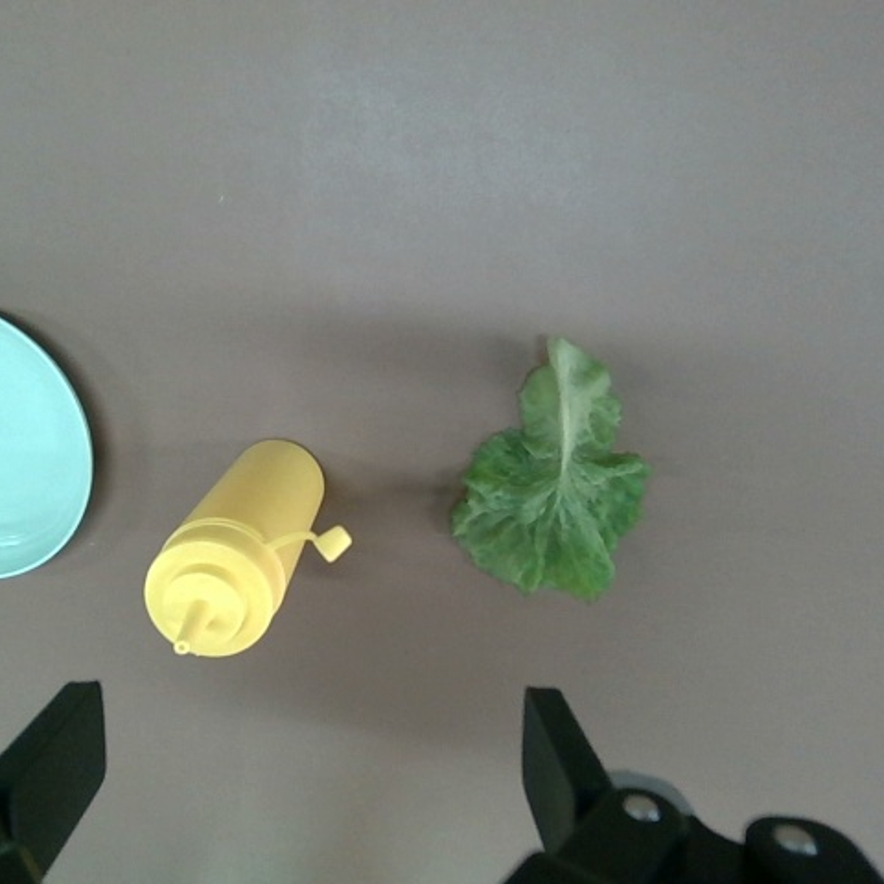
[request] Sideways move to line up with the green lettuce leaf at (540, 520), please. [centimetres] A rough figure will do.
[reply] right: 12 centimetres
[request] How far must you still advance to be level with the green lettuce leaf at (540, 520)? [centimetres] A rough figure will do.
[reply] 29 centimetres
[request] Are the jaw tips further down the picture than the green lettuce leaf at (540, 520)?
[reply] yes
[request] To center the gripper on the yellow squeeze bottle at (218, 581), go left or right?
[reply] left
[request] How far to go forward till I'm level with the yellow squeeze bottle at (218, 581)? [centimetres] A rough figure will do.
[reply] 15 centimetres
